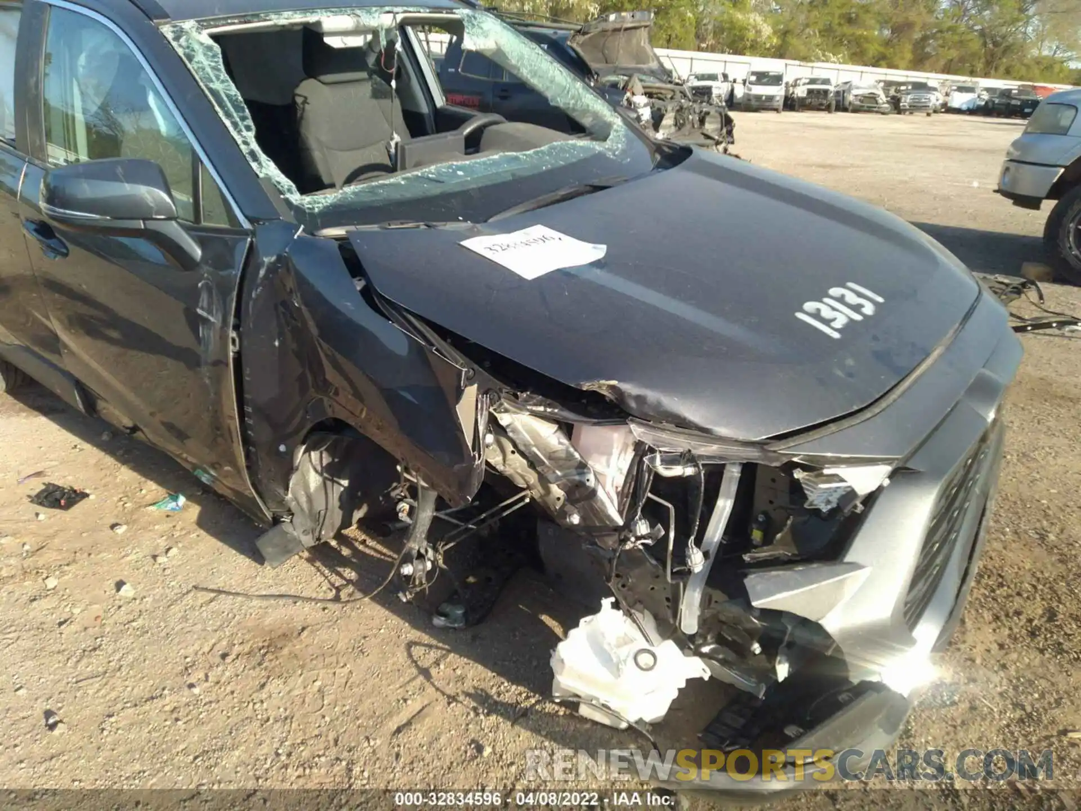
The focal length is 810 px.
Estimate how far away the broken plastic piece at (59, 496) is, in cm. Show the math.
Edge pixels: (30, 499), (89, 494)
True size ≈ 24.2 cm
Size in the image = √((89 − 30)² + (499 − 494)²) = 59 px
Distance = focal length × true size ÷ size in the image = 810 × 24.2 ÷ 59 = 332.2 cm
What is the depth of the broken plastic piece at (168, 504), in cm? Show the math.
Edge pixels: (151, 505), (184, 505)
True size ≈ 13.6 cm
Size in the image = 184 − 151 = 33 px
Distance = focal length × true size ÷ size in the image = 810 × 13.6 ÷ 33 = 333.8 cm
